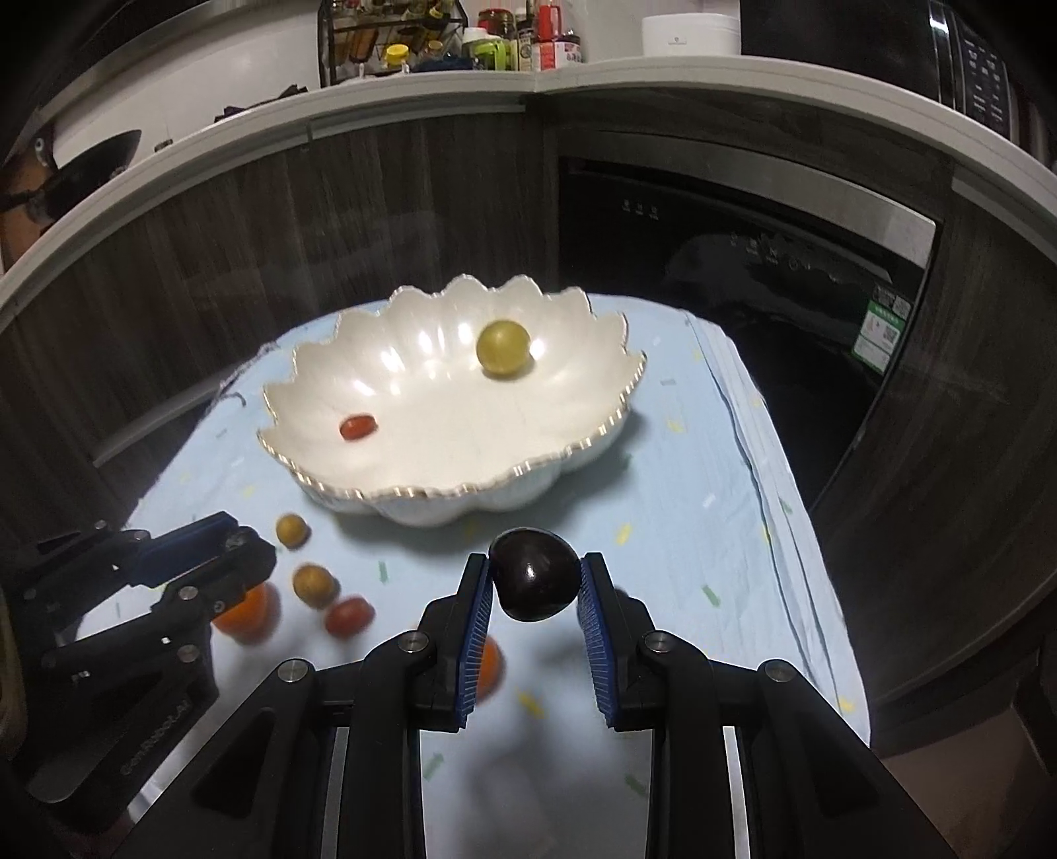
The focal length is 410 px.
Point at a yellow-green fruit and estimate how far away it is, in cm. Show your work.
Location: (504, 344)
Edges: (476, 348), (529, 348)
Size in pixels = 529 - 476 = 53 px
Actual size: about 4.6 cm
Distance from the camera = focal length * actual size / size in pixels = 410 * 4.6 / 53 = 35.6 cm
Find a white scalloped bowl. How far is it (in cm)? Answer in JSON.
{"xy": [460, 439], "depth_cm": 30.5}
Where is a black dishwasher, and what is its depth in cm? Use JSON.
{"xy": [816, 305], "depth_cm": 33.6}
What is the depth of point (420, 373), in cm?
37.4
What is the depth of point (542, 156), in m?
0.59
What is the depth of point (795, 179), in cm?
27.5
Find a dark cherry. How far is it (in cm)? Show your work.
Location: (534, 565)
Edges: (522, 528), (550, 616)
Size in pixels = sqrt((550 - 522)^2 + (616 - 528)^2) = 92 px
Actual size: about 2.7 cm
Distance from the camera = focal length * actual size / size in pixels = 410 * 2.7 / 92 = 12.0 cm
